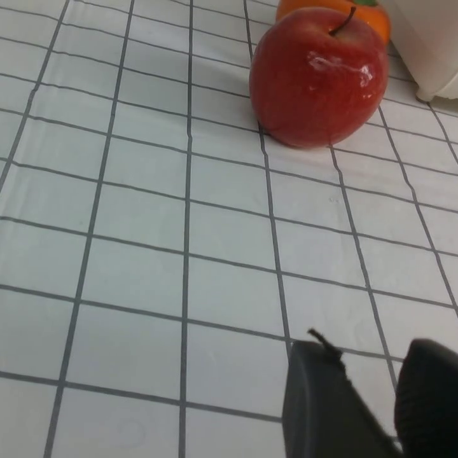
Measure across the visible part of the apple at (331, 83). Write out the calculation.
True size ≈ 7.8 cm
Edge pixels: (251, 63), (383, 96)
Size in pixels = √((383 - 251)² + (96 - 63)²) = 136 px
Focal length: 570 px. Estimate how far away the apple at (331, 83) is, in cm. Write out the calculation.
Depth = focal length × true size / size in pixels = 570 × 7.8 / 136 = 32.7 cm
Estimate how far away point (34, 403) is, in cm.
21.1
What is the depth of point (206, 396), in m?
0.23
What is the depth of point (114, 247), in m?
0.27
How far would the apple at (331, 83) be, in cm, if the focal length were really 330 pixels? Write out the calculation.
Depth = focal length × true size / size in pixels = 330 × 7.8 / 136 = 18.9 cm
